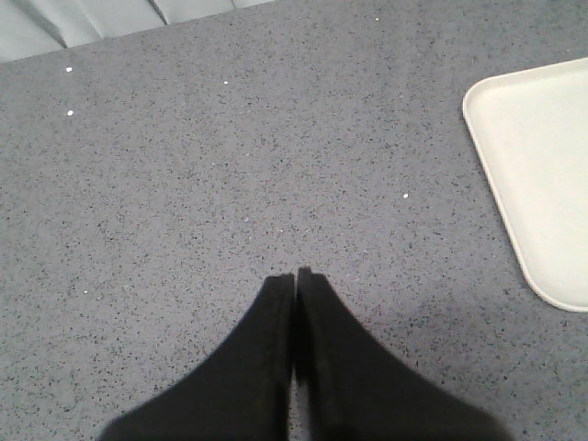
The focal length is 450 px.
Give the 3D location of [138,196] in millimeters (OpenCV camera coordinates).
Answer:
(-156, -4, 452)

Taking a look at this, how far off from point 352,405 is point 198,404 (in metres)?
0.02

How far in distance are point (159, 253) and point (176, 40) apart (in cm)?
28.7

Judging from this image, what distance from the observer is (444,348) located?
1.074 feet

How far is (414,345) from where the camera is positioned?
0.33m

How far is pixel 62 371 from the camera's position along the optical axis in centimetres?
37.7

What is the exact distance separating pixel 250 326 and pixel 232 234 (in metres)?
0.32

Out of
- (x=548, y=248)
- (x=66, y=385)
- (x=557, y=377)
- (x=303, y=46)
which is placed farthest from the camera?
(x=303, y=46)

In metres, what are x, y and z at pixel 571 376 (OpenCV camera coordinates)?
(0.185, 0.118, 0.303)

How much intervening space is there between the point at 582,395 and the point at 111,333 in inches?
13.98

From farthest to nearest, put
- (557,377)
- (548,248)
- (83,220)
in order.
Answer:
(83,220)
(548,248)
(557,377)

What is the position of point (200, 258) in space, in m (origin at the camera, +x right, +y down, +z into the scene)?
(-0.084, 0.052, 0.403)

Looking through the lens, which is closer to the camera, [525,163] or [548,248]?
[548,248]

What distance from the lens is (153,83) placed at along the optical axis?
0.53 metres

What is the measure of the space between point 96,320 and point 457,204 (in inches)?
12.77

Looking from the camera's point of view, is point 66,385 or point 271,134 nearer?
point 66,385

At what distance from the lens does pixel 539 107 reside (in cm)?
40.6

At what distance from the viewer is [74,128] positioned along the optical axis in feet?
1.70

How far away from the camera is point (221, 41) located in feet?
1.78

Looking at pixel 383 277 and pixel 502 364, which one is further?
pixel 383 277

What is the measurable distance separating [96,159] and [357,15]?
1.092 ft

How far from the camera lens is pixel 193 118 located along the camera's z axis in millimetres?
490

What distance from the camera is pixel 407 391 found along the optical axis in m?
0.07
